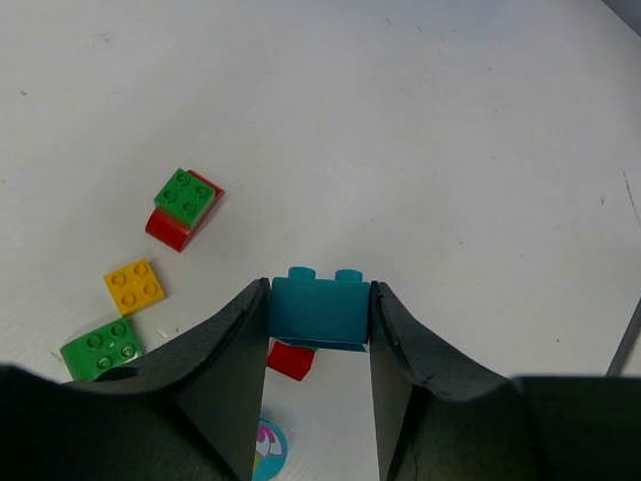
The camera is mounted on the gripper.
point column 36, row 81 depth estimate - 36.6 cm.
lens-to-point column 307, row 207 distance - 39.7 cm.
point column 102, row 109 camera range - 37.3 cm.
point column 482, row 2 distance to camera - 52.4 cm.
